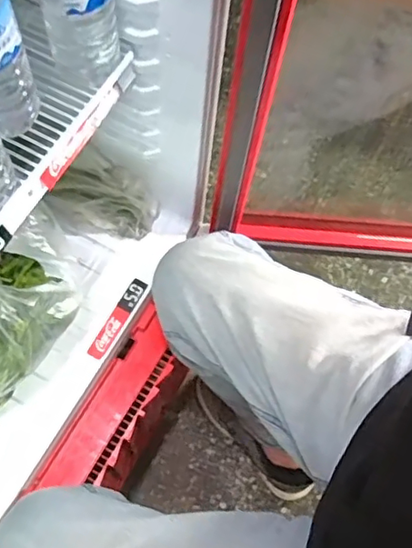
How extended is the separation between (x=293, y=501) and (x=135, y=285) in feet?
1.753

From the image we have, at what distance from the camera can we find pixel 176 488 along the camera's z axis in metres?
0.990

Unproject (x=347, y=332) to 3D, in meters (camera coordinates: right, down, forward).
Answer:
(0.142, 0.061, 0.570)

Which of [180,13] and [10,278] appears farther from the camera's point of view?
[10,278]

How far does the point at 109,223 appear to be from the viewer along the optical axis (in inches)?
30.35

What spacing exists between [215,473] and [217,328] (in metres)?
0.498

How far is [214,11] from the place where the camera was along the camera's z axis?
496 millimetres

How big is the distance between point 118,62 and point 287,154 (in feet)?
2.720

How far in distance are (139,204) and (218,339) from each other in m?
0.247

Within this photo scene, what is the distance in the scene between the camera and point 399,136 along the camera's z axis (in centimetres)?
136.6

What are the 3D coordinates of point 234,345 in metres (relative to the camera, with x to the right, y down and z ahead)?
(0.030, 0.082, 0.617)

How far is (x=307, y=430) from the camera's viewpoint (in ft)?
1.916

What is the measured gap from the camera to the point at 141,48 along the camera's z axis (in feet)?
1.783

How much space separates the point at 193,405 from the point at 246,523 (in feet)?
1.704

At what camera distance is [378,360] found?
54.5cm

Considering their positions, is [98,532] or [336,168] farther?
[336,168]

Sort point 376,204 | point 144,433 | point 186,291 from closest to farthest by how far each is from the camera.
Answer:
point 186,291
point 144,433
point 376,204

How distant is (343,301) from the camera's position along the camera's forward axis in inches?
24.00

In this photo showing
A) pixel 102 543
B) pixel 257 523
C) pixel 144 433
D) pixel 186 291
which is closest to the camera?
pixel 102 543

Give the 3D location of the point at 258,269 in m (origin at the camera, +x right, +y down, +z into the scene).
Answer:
(0.058, -0.003, 0.635)

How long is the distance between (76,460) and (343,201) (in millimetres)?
866

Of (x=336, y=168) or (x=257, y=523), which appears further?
(x=336, y=168)

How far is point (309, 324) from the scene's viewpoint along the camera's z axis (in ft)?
1.906
